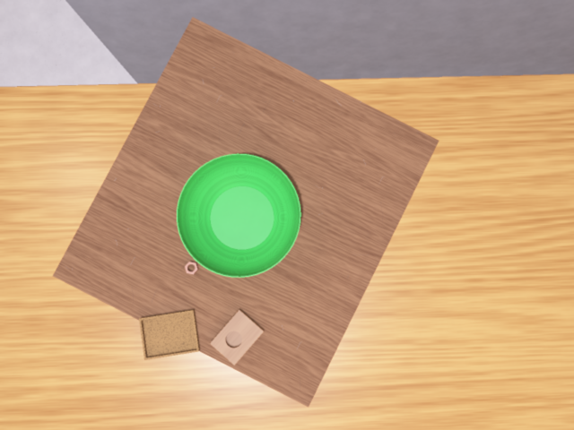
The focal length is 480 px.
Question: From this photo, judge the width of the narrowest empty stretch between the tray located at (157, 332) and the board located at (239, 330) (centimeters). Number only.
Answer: 1.6

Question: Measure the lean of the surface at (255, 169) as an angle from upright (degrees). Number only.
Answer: 35

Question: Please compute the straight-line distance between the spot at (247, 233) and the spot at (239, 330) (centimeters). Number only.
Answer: 13.5

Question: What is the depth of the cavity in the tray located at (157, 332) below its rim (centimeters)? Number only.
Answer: 0.8

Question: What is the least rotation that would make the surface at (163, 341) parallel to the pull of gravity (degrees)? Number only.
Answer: 90

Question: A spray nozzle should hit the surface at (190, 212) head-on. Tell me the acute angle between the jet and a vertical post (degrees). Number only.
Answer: 56

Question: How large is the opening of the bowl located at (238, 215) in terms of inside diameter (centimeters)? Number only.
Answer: 15.9

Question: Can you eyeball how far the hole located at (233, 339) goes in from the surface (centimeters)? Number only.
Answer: 0.8

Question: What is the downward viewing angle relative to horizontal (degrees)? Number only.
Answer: 86

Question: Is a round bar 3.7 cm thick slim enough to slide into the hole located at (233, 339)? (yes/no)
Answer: no

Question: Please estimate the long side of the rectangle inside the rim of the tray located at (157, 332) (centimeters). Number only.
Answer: 7.0

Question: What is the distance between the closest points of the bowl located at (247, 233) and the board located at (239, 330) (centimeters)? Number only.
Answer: 6.1

